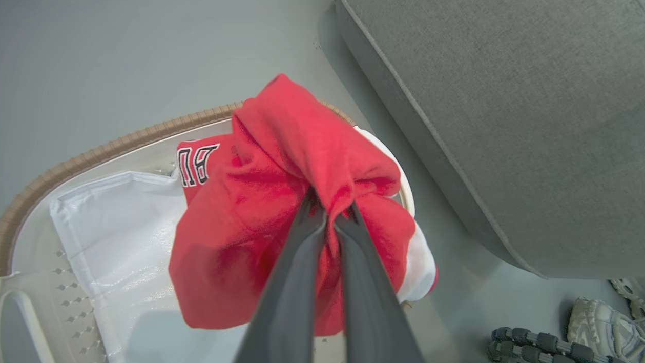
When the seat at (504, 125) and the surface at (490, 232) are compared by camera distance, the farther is the surface at (490, 232).
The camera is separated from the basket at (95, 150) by 17.2 cm.
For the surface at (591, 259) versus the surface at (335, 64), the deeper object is the surface at (335, 64).
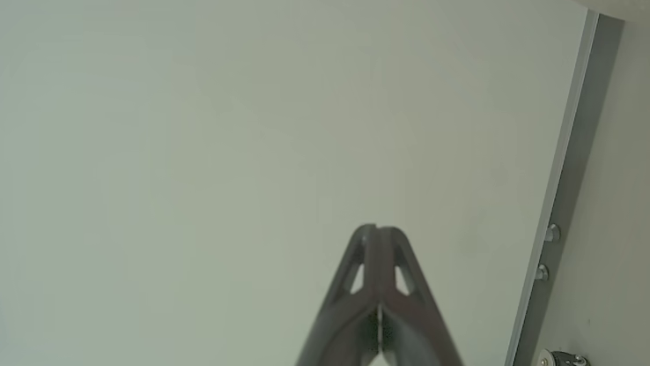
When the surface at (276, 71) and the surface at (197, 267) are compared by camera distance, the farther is the surface at (197, 267).
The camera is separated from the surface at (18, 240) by 72.1 cm.
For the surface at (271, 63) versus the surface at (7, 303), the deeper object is the surface at (7, 303).
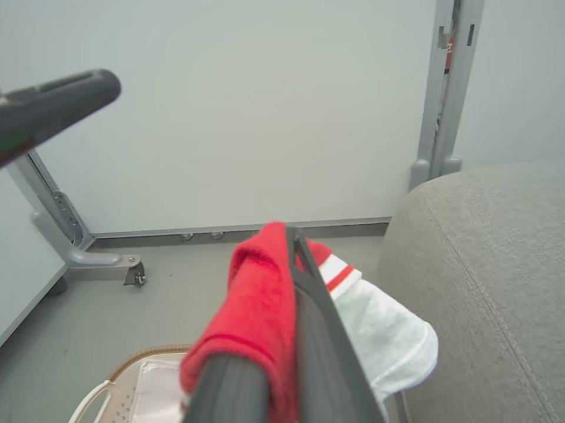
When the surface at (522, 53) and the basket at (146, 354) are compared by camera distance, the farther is the surface at (522, 53).
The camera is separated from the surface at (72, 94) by 9.0 cm.
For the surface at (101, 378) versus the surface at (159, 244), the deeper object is the surface at (159, 244).
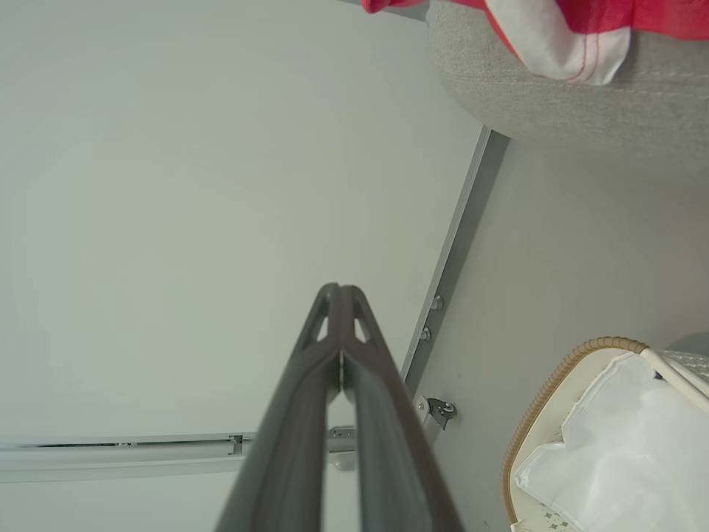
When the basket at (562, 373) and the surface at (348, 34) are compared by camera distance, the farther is the surface at (348, 34).
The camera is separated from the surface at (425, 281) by 82.1 cm.
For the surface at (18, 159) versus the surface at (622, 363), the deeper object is the surface at (18, 159).
